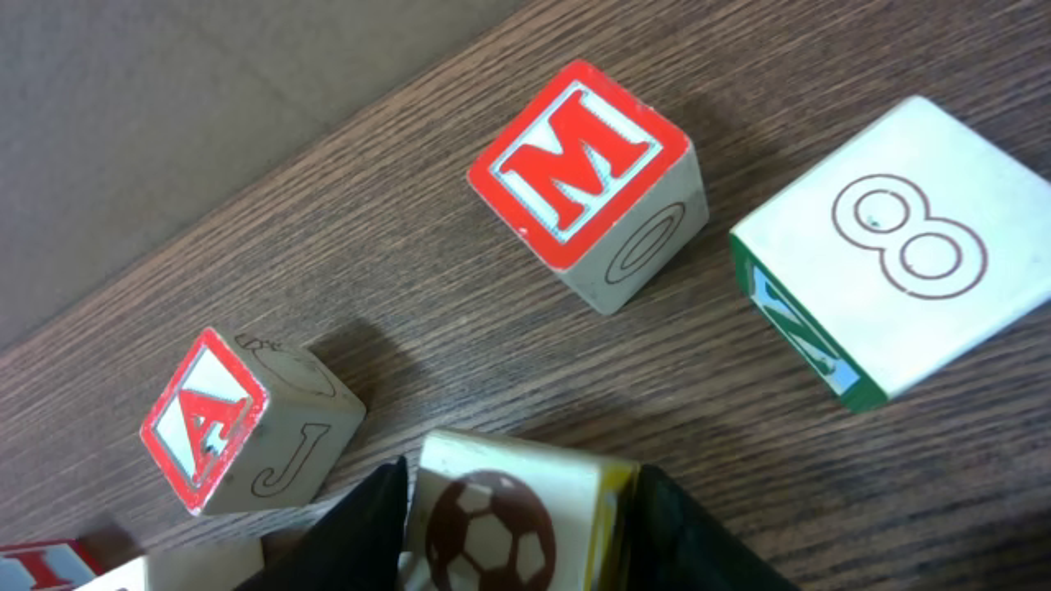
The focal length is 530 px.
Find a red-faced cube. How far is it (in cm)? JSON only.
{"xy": [253, 419], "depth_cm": 10.4}
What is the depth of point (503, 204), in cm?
9.4
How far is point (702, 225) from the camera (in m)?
0.107
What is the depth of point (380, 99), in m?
0.161
